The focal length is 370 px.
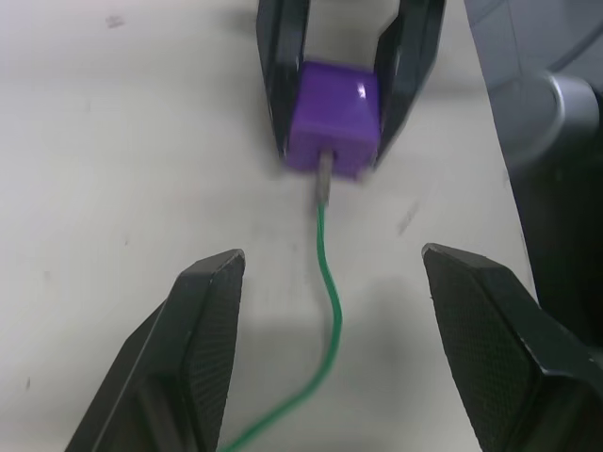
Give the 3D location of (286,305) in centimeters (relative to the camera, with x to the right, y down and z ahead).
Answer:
(-0.5, 2.7, 12.4)

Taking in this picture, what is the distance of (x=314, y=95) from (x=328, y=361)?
0.085m

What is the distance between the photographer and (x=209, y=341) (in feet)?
0.218

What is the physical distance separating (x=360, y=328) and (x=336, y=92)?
0.253 ft

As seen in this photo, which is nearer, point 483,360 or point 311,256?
point 483,360

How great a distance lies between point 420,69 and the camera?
0.376 ft

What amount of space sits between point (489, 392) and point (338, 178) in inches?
3.69

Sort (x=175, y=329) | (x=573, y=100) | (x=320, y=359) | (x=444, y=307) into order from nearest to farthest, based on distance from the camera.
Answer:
(x=175, y=329) → (x=444, y=307) → (x=320, y=359) → (x=573, y=100)

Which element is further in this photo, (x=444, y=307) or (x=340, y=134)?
(x=340, y=134)

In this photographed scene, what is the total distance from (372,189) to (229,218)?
0.183ft

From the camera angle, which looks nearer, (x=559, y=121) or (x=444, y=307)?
(x=444, y=307)

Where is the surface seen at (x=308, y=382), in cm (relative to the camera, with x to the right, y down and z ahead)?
(0.2, 4.9, 11.3)

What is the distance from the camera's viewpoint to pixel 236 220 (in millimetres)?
135

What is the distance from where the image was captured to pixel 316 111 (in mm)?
118

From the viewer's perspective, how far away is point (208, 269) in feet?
0.251

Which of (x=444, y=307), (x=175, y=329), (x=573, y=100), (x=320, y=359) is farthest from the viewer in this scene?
(x=573, y=100)

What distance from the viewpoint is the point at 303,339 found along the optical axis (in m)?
0.119

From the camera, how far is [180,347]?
0.192 feet

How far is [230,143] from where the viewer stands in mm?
147

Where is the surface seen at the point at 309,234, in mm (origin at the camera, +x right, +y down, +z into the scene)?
(3, 4, 135)

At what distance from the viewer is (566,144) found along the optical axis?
0.983 feet

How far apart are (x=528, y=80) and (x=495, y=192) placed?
0.238 m
